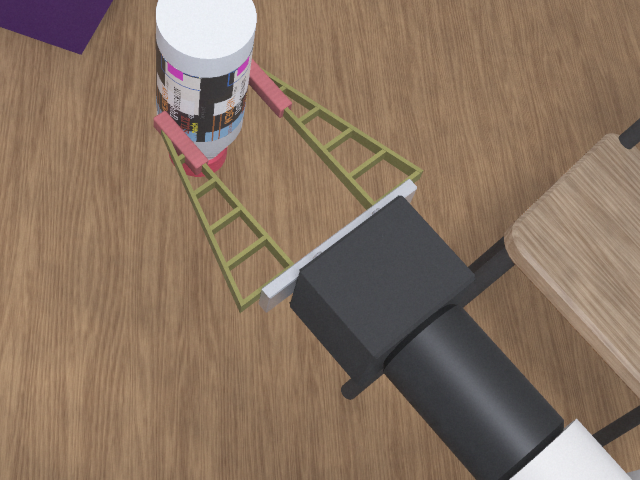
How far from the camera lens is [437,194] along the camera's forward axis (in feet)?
7.546

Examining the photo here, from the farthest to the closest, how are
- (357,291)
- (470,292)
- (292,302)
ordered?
(470,292)
(292,302)
(357,291)

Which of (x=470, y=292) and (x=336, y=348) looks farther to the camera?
(x=470, y=292)

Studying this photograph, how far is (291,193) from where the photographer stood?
6.839 ft

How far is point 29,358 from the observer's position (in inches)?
64.09

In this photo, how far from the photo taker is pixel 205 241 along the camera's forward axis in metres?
1.916

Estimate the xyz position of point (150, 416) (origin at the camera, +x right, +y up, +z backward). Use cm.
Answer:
(-24.3, -25.3, -167.9)

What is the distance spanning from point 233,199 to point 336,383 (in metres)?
1.397

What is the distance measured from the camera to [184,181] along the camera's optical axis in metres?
0.526

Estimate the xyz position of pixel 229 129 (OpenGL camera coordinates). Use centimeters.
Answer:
(-4.2, 5.2, -55.0)

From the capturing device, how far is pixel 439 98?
97.66 inches

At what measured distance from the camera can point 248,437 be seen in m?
1.748

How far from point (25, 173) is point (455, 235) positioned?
2.801ft

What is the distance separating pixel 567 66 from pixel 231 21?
244.7cm

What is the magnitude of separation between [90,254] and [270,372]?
0.333 metres

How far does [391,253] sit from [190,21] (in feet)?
0.425

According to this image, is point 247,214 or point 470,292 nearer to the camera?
point 247,214

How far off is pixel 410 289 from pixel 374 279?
16 millimetres

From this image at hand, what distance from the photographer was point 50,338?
1.663 m

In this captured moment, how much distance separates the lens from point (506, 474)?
481mm

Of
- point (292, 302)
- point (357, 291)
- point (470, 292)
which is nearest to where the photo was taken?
point (357, 291)

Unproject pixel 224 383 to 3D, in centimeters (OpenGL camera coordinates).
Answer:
(-14.5, -21.8, -178.0)
